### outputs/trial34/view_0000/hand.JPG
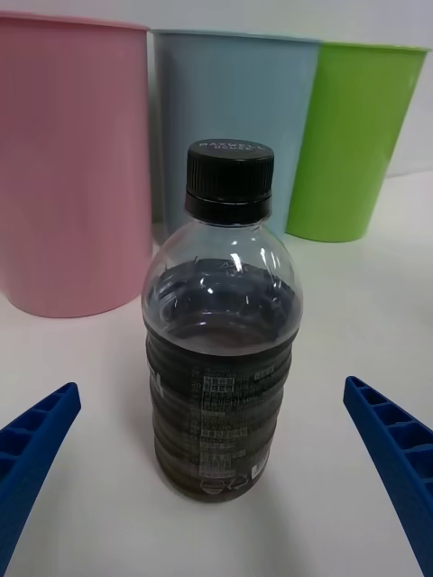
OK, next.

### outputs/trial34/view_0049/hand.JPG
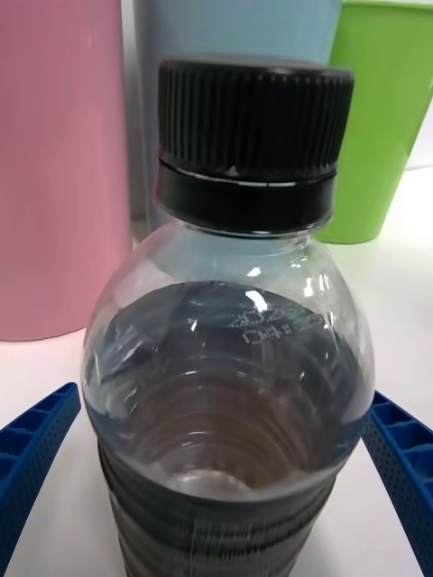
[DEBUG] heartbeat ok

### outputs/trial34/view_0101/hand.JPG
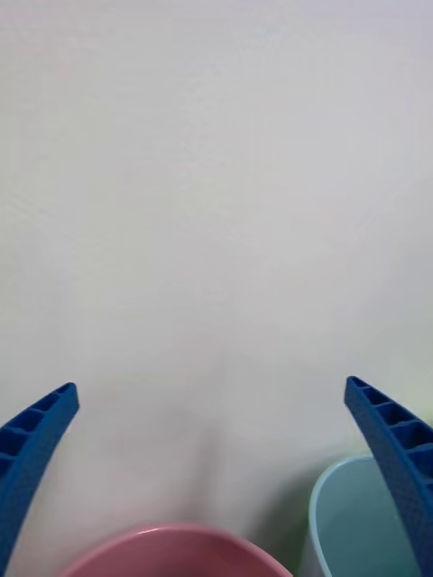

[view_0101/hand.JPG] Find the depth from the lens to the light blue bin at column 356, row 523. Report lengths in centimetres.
I'd say 29.8 centimetres.

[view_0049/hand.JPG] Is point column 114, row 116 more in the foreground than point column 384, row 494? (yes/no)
No

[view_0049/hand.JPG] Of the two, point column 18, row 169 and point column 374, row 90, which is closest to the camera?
Pretty sure it's point column 18, row 169.

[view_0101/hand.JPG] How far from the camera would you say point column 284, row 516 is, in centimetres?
About 29.1 centimetres from the camera.

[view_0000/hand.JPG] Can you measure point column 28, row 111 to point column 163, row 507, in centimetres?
About 25.1 centimetres.

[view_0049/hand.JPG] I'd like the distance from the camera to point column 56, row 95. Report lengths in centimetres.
Maybe 18.2 centimetres.

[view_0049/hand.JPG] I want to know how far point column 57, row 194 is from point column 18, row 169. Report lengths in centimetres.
Close to 2.4 centimetres.

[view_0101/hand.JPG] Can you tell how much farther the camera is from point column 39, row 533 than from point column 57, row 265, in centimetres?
My estimate is 4.2 centimetres.

